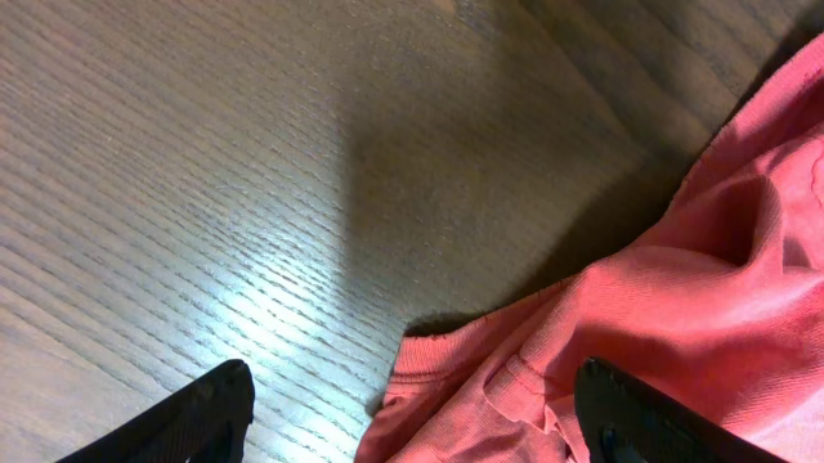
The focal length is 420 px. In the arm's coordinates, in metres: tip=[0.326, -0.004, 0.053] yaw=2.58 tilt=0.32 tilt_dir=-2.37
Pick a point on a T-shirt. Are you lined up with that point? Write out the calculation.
T-shirt: at (697, 308)
Where the gripper would land: (399, 297)
Error right in the image ≈ 0.096 m
Error up in the image ≈ 0.004 m
Image right, in the arm's axes = (cos(yaw), sin(yaw)) = (cos(2.58), sin(2.58)) = (-0.846, 0.533)
Image up, in the arm's axes = (-sin(yaw), cos(yaw)) = (-0.533, -0.846)
Move = error right × image right + error up × image up = 0.096 × (-0.846, 0.533) + 0.004 × (-0.533, -0.846) = (-0.083, 0.048) m
Target = tip + move = (0.326, -0.004) + (-0.083, 0.048) = (0.243, 0.044) m
Length of the move = √((-0.083)² + 0.048²) = 0.096 m
Lined up (within 0.02 m)? 0.096 ≥ 0.02, so no
